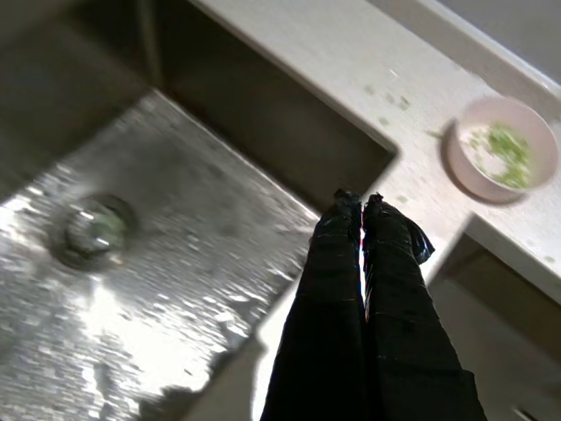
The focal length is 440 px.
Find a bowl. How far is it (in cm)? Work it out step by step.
Position in the image: (495, 111)
Edge pixels: (464, 113), (538, 187)
Size in the image = √((538 − 464)² + (187 − 113)²) = 105 px
Real size ≈ 11.9 cm
Distance from the camera = focal length × real size / size in the image = 440 × 11.9 / 105 = 49.9 cm
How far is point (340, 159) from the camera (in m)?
0.563
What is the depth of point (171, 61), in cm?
61.1
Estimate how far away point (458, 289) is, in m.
0.593
